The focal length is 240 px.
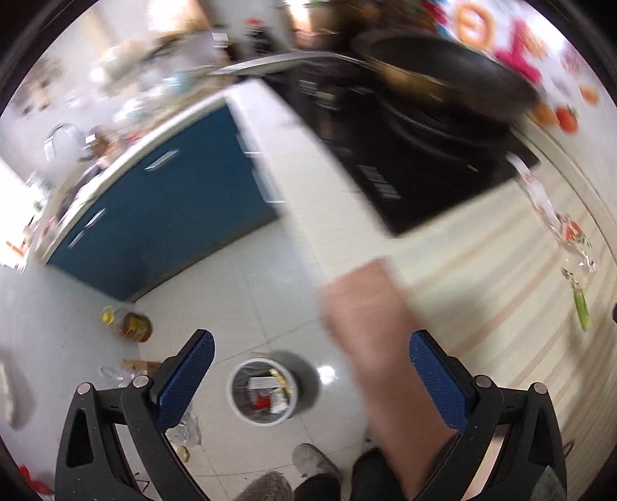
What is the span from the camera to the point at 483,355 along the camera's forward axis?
0.205 m

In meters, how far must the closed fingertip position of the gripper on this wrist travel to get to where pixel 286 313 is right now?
0.977

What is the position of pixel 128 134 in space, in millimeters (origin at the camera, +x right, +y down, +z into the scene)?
(-695, -486, 599)

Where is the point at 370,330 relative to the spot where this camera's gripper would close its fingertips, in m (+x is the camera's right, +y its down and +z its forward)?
(0.065, 0.041, 0.117)

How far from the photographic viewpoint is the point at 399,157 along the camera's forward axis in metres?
0.336

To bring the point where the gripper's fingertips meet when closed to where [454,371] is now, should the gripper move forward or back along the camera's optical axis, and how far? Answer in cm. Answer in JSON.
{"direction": "back", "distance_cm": 6.0}

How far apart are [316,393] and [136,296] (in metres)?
1.285

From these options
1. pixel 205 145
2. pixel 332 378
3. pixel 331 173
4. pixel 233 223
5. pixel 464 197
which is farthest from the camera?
pixel 233 223

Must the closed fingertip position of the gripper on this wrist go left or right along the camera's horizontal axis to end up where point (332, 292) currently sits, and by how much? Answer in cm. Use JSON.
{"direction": "right", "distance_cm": 2.6}

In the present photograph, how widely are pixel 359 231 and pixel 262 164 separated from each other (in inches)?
8.91

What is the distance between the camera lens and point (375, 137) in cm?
36.7

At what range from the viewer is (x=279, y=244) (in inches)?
48.84

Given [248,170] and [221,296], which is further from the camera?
[221,296]

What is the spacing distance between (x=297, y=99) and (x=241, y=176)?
54.3 cm

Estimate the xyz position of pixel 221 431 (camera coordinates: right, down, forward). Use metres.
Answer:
(-0.438, 0.831, 0.879)

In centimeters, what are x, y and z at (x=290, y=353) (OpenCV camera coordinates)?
(-9.3, 41.0, 99.8)

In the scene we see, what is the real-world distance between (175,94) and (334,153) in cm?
68.3

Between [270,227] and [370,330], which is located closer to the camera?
[370,330]

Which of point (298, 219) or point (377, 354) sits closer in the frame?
point (377, 354)

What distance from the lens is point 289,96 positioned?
49.7 cm

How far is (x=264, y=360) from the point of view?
775 mm

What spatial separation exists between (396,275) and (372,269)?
0.030 metres

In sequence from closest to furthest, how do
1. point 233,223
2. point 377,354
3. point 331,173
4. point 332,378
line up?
point 377,354 → point 331,173 → point 332,378 → point 233,223

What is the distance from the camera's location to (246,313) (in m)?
1.116

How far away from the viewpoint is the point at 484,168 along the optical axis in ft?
0.965

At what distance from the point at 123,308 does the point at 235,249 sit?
85.2 cm

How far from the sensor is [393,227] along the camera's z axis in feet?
0.951
